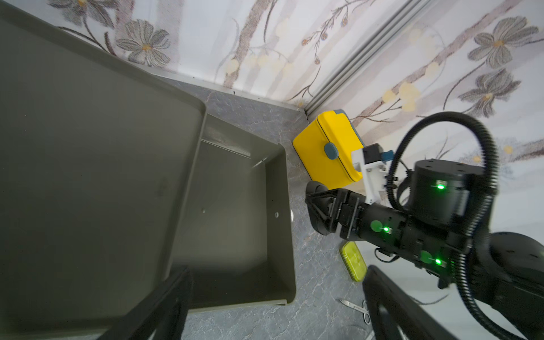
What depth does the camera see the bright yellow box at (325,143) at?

The bright yellow box at (325,143) sits 562 millimeters from the camera.

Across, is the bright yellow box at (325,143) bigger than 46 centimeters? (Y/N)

N.

